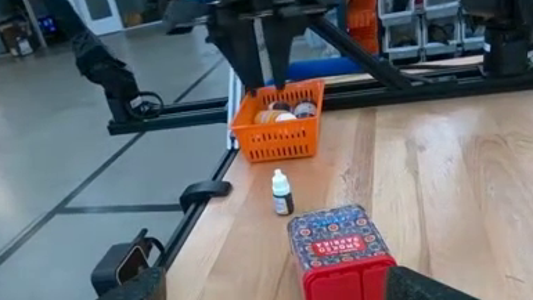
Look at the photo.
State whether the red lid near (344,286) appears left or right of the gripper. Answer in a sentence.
In the photo, the red lid near (344,286) is found to the right of the gripper.
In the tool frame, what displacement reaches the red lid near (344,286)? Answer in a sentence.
Using the gripper's own axes, the move from the fingertips to the red lid near (344,286) is 0.067 m right, 0.105 m down and 0.177 m forward.
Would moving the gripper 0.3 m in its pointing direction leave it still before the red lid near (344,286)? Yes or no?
No.
